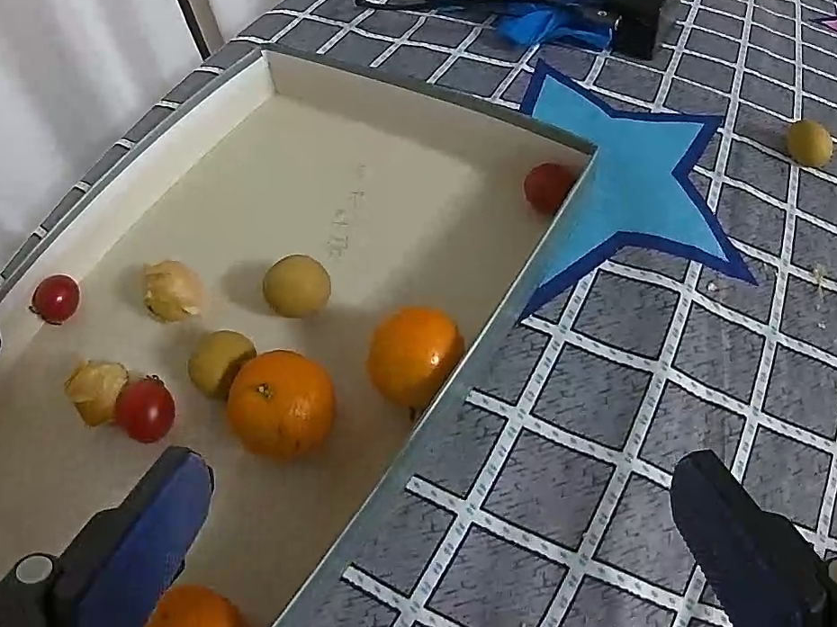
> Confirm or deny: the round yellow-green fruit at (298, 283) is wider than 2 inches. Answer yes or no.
no
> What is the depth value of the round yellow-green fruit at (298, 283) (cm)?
21.2 centimetres.
